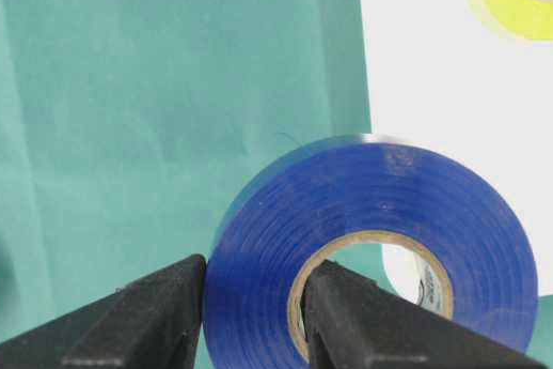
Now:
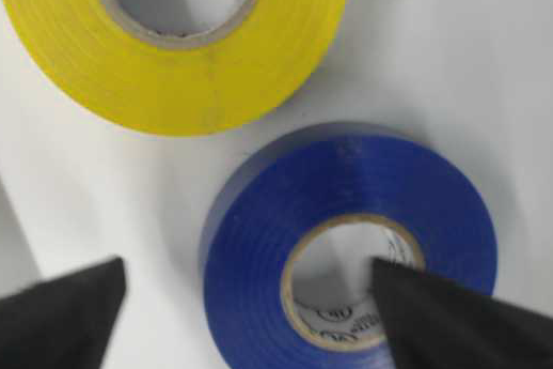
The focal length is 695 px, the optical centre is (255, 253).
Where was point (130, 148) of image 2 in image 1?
[480, 22]
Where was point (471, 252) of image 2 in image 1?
out of view
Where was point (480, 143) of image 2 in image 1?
out of view
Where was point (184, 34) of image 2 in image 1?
out of view
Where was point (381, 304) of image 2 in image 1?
on the gripper
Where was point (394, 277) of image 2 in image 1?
on the gripper
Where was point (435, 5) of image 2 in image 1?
out of view
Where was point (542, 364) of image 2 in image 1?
on the gripper
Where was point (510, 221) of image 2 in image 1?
out of view
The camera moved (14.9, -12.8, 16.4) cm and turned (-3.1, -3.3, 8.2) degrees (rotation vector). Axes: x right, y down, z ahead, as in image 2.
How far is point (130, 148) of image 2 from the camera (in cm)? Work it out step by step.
In image 1: (480, 22)
Lens distortion: small
Without the rotation = (480, 22) rotated by (3.1, 3.3, -8.2) degrees = (491, -60)
Parallax in x = 491 - 130 = 361 px
Pixels from centre = 491 - 255 = 236 px
Depth = (focal length * move right - pixels from centre * move ahead) / parallax = (695 * 14.9 - 236 * 16.4) / 361 = (10355.5 - 3870.4) / 361 = 6485.1 / 361 = 18.0 cm
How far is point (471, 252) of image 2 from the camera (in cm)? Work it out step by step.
In image 1: out of view, so can't triangulate
Estimated depth ≈ 18.2 cm
